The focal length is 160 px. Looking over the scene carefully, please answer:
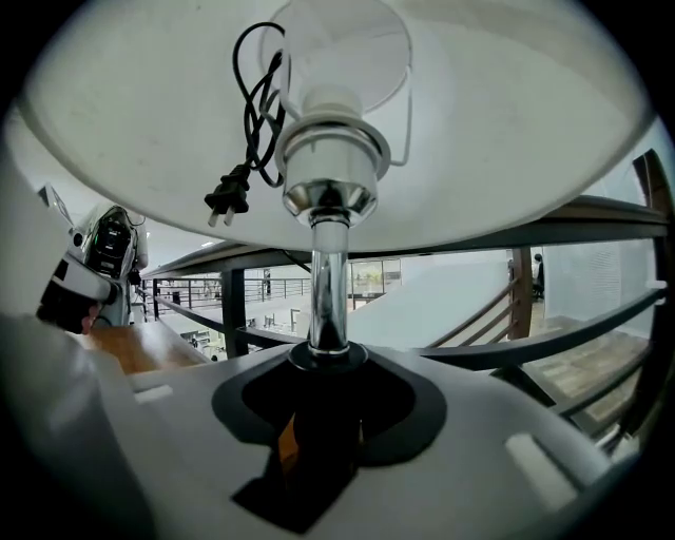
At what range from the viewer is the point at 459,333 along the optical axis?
1269mm

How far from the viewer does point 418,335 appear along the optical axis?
1434 mm

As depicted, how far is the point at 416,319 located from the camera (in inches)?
57.68

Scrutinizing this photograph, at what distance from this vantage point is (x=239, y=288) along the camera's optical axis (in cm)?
37.3

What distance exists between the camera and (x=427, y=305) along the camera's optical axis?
143.5cm

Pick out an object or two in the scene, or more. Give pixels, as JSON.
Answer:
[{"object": "chrome stem", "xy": [327, 285]}]

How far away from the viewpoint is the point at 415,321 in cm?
146.7

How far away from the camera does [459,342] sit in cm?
125.7

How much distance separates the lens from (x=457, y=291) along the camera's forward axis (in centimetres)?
133.0

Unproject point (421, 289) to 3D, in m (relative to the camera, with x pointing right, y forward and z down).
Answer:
(0.852, 1.480, 0.224)
